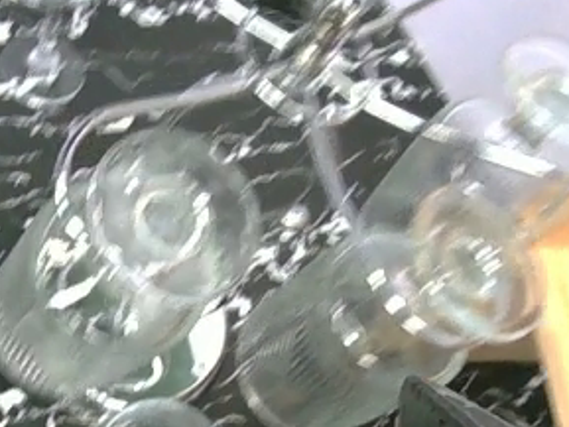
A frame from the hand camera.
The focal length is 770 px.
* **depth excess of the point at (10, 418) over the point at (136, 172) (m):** 0.265
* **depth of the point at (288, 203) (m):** 0.675
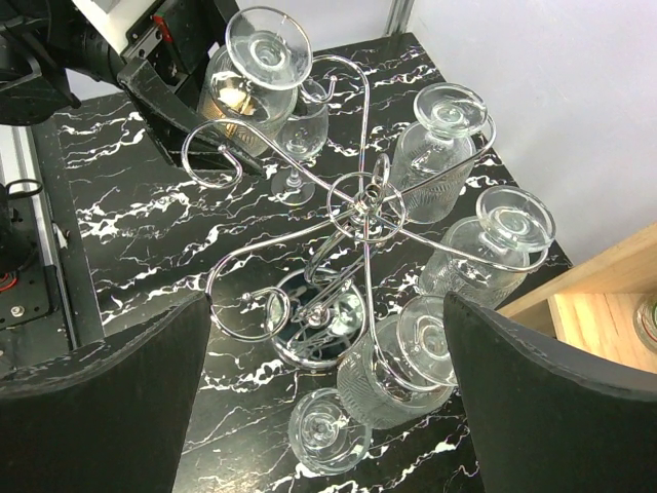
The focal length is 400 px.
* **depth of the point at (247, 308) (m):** 0.567
